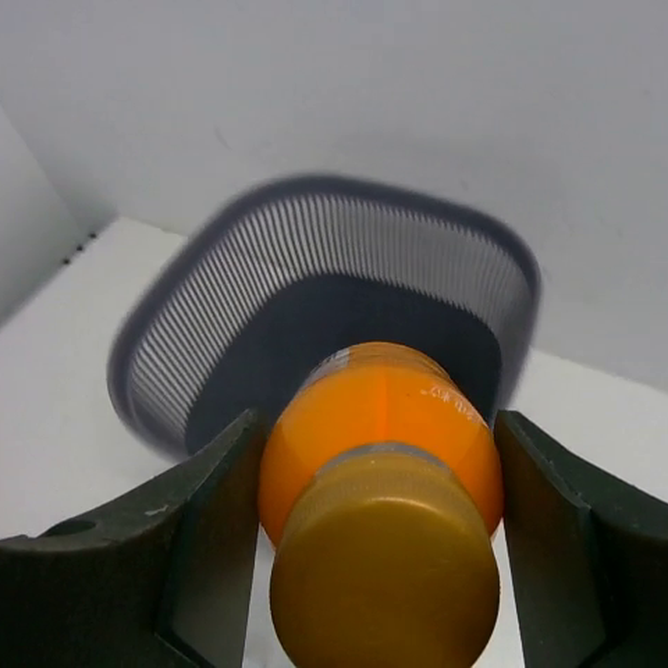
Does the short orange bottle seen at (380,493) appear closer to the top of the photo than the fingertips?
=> nope
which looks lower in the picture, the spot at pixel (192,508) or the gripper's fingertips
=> the spot at pixel (192,508)
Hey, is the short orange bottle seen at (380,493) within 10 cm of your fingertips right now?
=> yep
